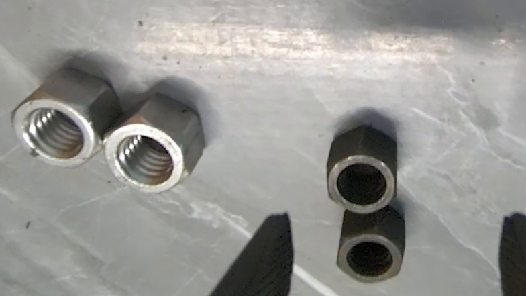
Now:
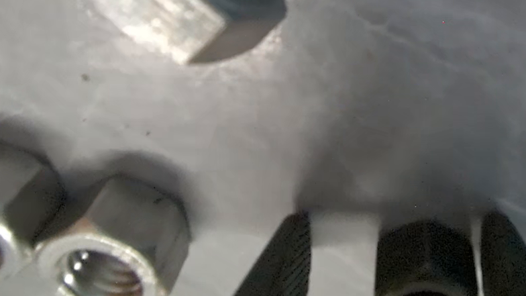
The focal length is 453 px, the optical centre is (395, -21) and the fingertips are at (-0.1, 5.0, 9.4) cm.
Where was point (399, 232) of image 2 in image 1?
[345, 134]
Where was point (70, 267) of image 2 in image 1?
[126, 148]
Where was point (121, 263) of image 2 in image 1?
[160, 147]
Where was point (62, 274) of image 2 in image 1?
[120, 154]
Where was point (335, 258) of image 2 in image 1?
[303, 158]
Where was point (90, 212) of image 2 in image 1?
[140, 112]
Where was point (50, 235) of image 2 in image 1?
[114, 128]
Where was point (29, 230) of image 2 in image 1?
[100, 127]
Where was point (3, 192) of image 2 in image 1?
[86, 99]
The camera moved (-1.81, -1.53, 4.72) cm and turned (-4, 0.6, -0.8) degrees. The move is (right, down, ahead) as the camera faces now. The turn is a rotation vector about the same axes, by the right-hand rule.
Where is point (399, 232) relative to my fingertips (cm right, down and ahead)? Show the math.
Same point in image 1: (345, 134)
Lens distortion: small
Without the rotation = (345, 134) rotated by (4, -0.6, 0.8) degrees = (339, 99)
Shift in y = 99 - 232 = -133 px
Pixels from centre = 99 - (-21) = 120 px
Depth = (focal length * move down - pixels from centre * move ahead) / shift = (453 * (-1.53) - 120 * 4.72) / (-133) = (-693.09 - 566.4) / (-133) = -1259.49 / (-133) = 9.5 cm
Right of the camera: about 0.1 cm
Down from the camera: about 5.0 cm
Offset = (right, down, depth) - fingertips = (0.1, 5.0, 9.5) - (-0.1, 5.0, 9.4) = (0.2, 0.0, 0.1) cm
Is that point where the fingertips would close? yes
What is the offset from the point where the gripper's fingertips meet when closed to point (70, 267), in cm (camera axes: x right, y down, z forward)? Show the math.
Same point in image 1: (126, 148)
Lens distortion: small
Without the rotation = (126, 148) rotated by (4, -0.6, 0.8) degrees = (124, 110)
Shift in y = 110 - 267 = -157 px
Pixels from centre = 110 - (-21) = 131 px
Depth = (focal length * move down - pixels from centre * move ahead) / shift = (453 * (-1.53) - 131 * 4.72) / (-157) = (-693.09 - 618.32) / (-157) = -1311.41 / (-157) = 8.4 cm
Right of the camera: about -6.0 cm
Down from the camera: about 5.0 cm
Offset = (right, down, depth) - fingertips = (-6.0, 5.0, 8.4) - (-0.1, 5.0, 9.4) = (-5.9, 0.0, -1.0) cm
Is that point where the fingertips would close? no
